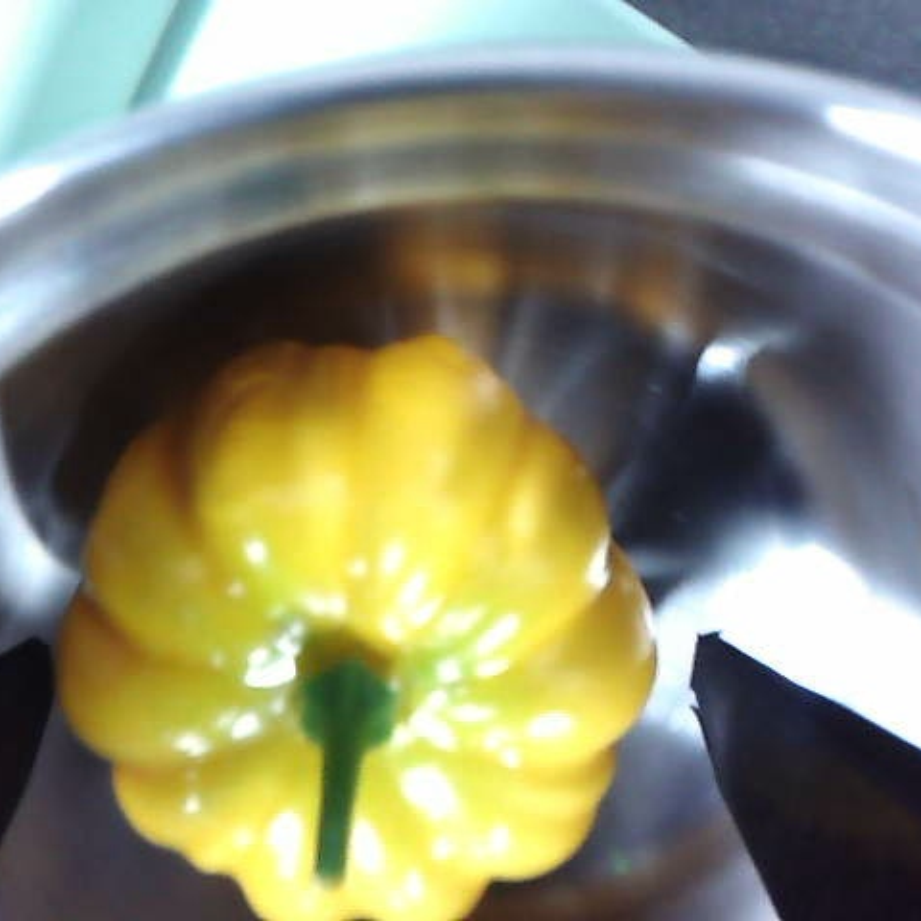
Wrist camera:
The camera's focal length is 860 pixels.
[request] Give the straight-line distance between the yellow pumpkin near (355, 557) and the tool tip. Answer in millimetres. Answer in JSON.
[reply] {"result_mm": 37}
